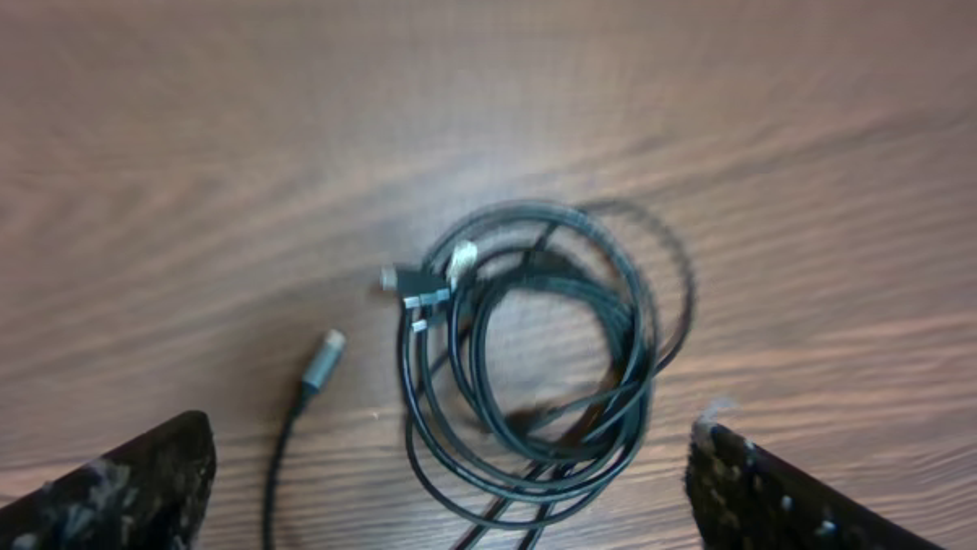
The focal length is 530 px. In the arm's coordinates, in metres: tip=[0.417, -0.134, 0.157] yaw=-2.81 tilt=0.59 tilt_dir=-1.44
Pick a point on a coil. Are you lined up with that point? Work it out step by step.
Coil: pixel (531, 348)
Spot straight below the gripper: (412, 370)
Error right in the picture ≈ 0.060 m
Error up in the picture ≈ 0.010 m
Picture right, in the arm's axes = (cos(yaw), sin(yaw)) = (cos(-2.81), sin(-2.81)) = (-0.946, -0.326)
Picture up, in the arm's axes = (-sin(yaw), cos(yaw)) = (0.326, -0.946)
Move = error right × picture right + error up × picture up = 0.060 × (-0.946, -0.326) + 0.010 × (0.326, -0.946) = (-0.053, -0.029) m
Target = tip + move = (0.417, -0.134) + (-0.053, -0.029) = (0.364, -0.163) m
Distance to move = √((-0.053)² + (-0.029)²) = 0.060 m
Lined up (within 0.02 m)? 0.060 ≥ 0.02, so no
